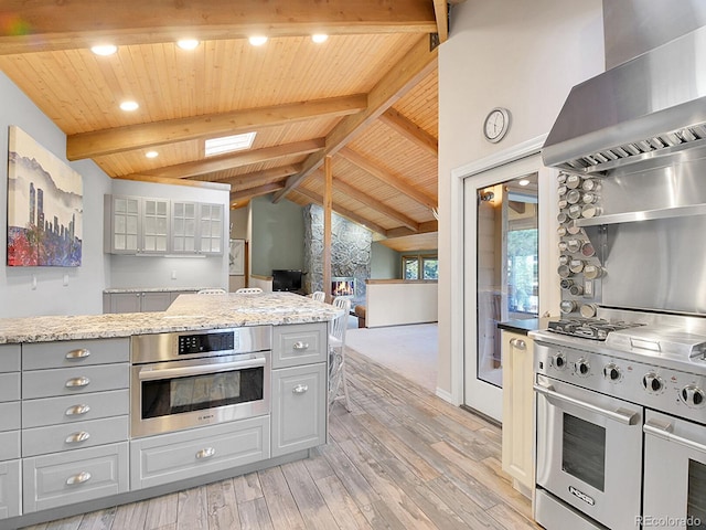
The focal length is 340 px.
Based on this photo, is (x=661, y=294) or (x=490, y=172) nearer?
(x=661, y=294)

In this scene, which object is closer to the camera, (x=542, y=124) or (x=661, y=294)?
(x=661, y=294)

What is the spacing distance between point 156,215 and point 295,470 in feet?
15.4

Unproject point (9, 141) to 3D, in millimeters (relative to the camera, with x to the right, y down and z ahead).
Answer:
(-2336, -836, 2291)

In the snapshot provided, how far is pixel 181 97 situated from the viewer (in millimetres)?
3363

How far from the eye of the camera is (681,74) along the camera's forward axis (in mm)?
1279

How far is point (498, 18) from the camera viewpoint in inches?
107

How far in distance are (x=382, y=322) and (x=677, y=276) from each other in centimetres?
576

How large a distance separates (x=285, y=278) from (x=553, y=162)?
11.1m

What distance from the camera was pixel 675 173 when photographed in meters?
1.68

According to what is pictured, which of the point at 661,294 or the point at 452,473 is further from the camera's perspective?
the point at 452,473

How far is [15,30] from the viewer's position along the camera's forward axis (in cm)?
187

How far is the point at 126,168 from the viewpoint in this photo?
16.2 feet

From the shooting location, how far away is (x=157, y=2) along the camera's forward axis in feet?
6.98

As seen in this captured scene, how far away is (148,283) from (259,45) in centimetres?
422

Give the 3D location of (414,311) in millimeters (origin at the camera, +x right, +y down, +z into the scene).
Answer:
(1382, 1058, 7605)

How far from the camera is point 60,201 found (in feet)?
10.1

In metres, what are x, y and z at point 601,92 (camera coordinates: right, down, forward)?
(1.14, -0.79, 1.55)

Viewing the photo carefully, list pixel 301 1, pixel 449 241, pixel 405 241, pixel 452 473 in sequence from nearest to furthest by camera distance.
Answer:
pixel 452 473
pixel 301 1
pixel 449 241
pixel 405 241

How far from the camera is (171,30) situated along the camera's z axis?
2152mm

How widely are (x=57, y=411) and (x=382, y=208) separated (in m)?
9.44

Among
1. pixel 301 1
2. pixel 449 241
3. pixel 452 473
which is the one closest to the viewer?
pixel 452 473

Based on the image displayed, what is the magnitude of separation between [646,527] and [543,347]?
0.71m
